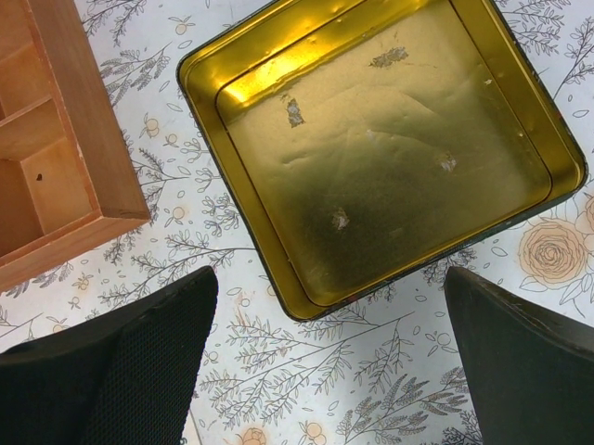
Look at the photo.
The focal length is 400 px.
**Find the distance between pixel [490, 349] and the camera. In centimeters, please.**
It's 10 cm away.

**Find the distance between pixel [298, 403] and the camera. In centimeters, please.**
It's 27 cm away.

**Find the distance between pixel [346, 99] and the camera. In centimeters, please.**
It's 26 cm away.

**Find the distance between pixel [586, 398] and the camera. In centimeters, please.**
It's 6 cm away.

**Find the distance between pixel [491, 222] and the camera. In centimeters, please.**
It's 23 cm away.

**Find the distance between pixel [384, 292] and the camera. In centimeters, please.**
It's 25 cm away.

